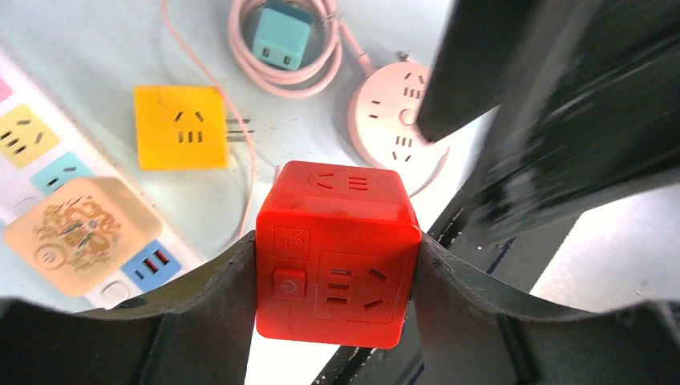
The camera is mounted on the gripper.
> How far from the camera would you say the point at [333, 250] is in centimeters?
12.2 centimeters
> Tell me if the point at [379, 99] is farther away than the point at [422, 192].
no
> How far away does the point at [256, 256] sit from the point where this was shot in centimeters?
12.1 centimeters
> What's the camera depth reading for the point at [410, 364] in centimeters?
36.2 centimeters
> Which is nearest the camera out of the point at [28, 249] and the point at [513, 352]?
the point at [513, 352]
